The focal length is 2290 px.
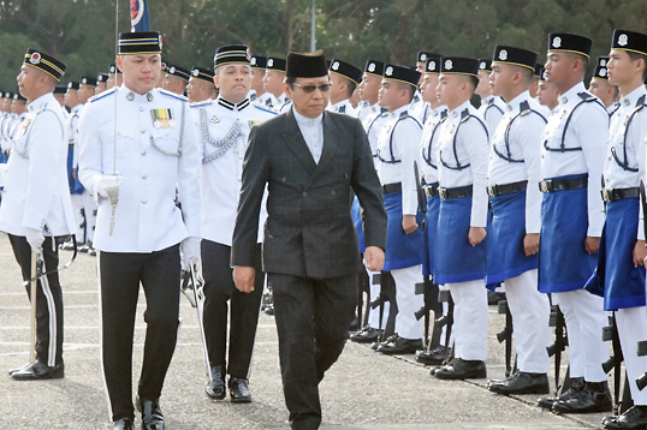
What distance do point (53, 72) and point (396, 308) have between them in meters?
3.83

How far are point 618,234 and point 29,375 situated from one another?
470cm

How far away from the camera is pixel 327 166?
1205 centimetres

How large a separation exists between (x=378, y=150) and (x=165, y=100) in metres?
6.60

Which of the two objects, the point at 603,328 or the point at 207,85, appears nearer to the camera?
the point at 603,328

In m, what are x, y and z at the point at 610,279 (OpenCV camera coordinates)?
(1.60, 0.36, 12.76)

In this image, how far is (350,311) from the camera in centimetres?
1221

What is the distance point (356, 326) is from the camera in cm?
2046

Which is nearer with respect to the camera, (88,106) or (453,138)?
(88,106)

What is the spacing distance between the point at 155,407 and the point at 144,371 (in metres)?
0.21

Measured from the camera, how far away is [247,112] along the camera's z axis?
15.1m

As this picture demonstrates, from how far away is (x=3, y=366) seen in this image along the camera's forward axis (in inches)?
648

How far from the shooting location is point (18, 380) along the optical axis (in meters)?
15.5

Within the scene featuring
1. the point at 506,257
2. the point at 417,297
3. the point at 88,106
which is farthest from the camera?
the point at 417,297

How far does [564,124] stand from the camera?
1397 cm

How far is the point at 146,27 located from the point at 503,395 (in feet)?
12.1

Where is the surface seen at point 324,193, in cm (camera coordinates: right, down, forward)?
(0, -11, 1201)

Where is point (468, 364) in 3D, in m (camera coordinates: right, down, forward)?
(1.00, 1.04, 15.86)

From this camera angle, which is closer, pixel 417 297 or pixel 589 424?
pixel 589 424

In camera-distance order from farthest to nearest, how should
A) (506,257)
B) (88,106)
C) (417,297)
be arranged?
(417,297) > (506,257) > (88,106)

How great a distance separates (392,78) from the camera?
19193mm

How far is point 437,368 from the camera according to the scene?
53.6 ft

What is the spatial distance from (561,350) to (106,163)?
11.6 feet
